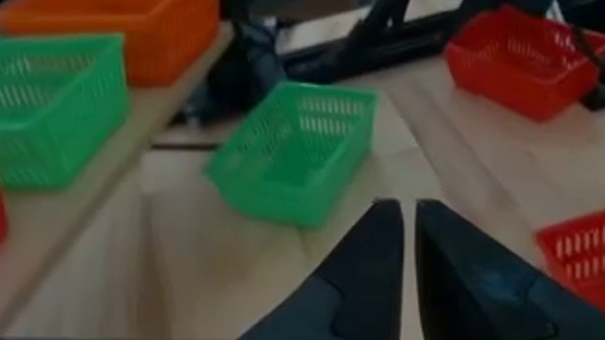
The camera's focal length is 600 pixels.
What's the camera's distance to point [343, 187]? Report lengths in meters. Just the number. 0.558
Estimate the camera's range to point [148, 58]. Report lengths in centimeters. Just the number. 45.8
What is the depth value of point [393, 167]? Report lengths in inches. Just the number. 22.9
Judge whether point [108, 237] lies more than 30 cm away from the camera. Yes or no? Yes.
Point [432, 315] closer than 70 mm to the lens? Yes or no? No.
